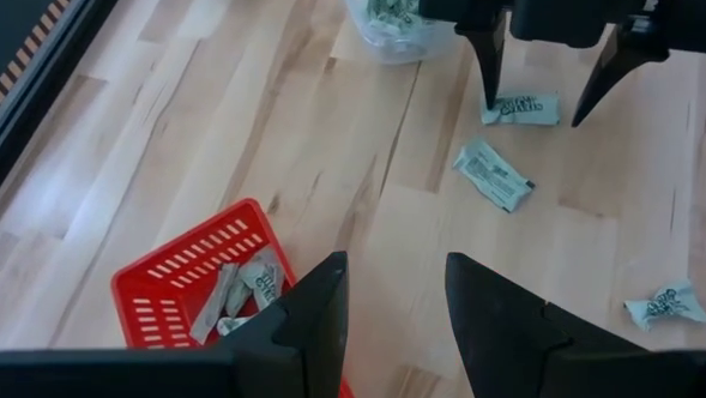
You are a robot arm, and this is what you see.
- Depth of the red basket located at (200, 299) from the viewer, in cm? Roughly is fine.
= 30
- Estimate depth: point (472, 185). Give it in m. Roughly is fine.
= 0.30
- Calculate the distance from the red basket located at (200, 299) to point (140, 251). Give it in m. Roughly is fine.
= 0.07
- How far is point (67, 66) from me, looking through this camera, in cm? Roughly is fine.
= 41
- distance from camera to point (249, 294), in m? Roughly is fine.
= 0.29
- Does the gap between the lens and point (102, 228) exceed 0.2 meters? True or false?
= True.
